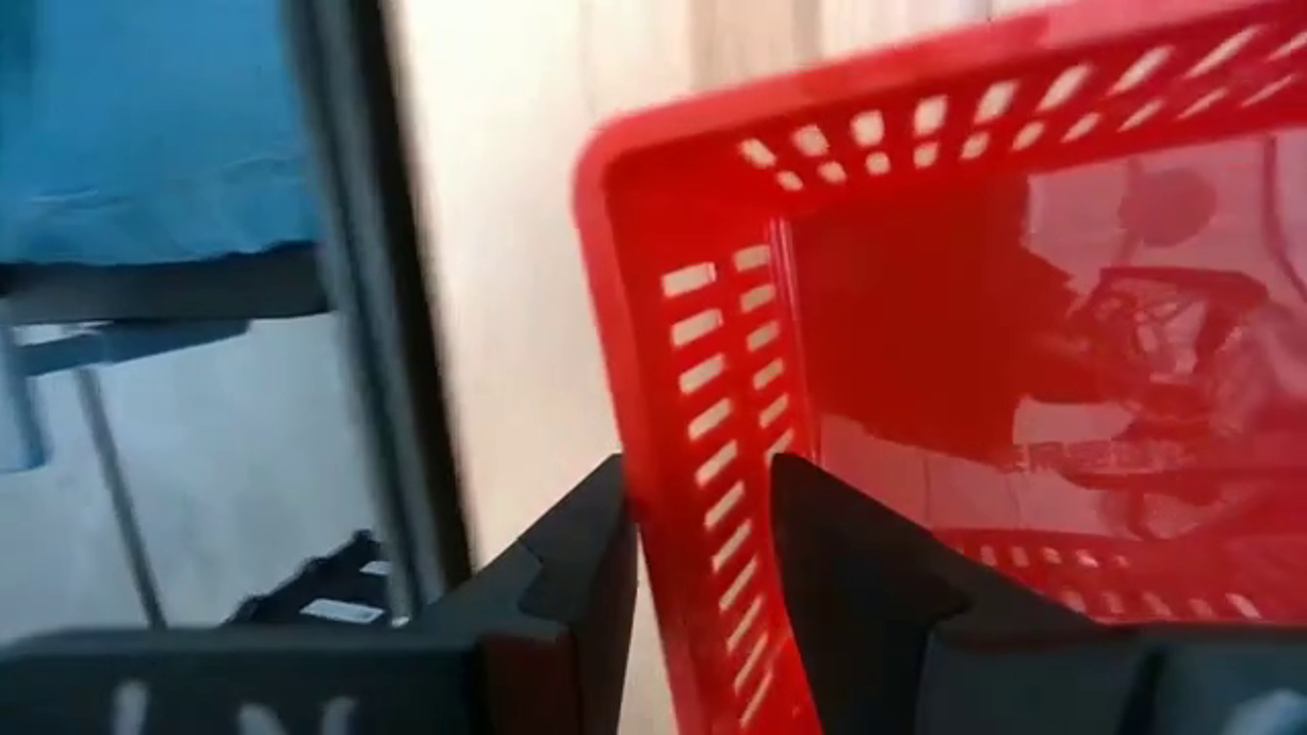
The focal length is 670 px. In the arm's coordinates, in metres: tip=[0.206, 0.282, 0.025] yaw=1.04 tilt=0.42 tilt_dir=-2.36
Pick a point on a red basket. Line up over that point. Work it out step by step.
Red basket: pixel (699, 437)
Where the gripper would land: (717, 483)
Error right in the picture ≈ 0.000 m
Error up in the picture ≈ 0.010 m
Picture right, in the arm's axes = (cos(yaw), sin(yaw)) = (cos(1.04), sin(1.04)) = (0.506, 0.862)
Picture up, in the arm's axes = (-sin(yaw), cos(yaw)) = (-0.862, 0.506)
Move = error right × picture right + error up × picture up = 0.000 × (0.506, 0.862) + 0.010 × (-0.862, 0.506) = (-0.009, 0.005) m
Goal = tip + move = (0.206, 0.282) + (-0.009, 0.005) = (0.197, 0.287) m
Length of the move = √((-0.009)² + 0.005²) = 0.010 m
Lined up before moving (within 0.02 m)? 0.010 < 0.02, so yes
